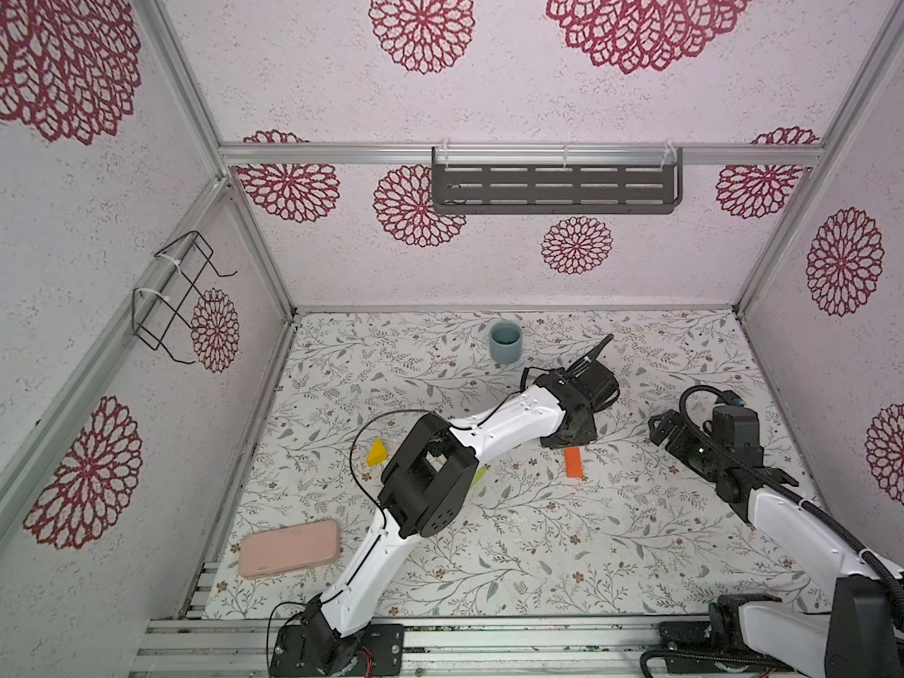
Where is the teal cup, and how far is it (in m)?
(504, 340), 1.111 m
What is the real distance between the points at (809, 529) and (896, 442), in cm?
45.0
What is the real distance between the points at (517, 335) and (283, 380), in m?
0.547
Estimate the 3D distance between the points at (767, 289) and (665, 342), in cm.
29.3
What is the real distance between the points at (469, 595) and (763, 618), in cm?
43.9
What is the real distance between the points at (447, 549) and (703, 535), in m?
0.464
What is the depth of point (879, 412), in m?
0.853
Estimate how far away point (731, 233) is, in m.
1.123
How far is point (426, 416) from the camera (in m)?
0.582
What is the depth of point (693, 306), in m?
1.271
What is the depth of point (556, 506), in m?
0.908
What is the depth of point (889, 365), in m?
0.829
